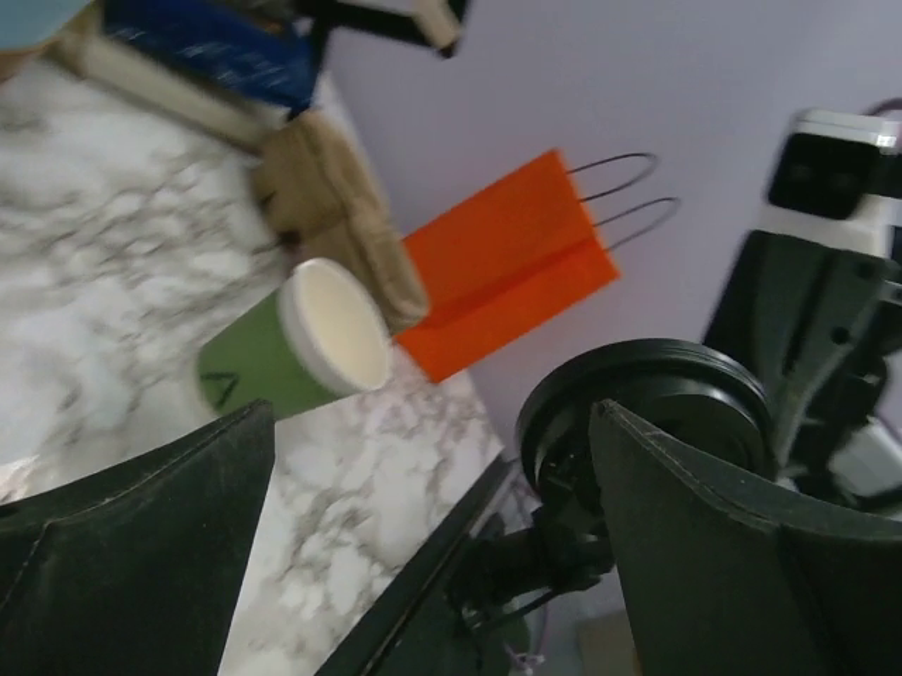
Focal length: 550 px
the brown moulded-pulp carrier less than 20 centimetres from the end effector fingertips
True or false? False.
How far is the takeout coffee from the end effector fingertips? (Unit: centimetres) 18.5 centimetres.
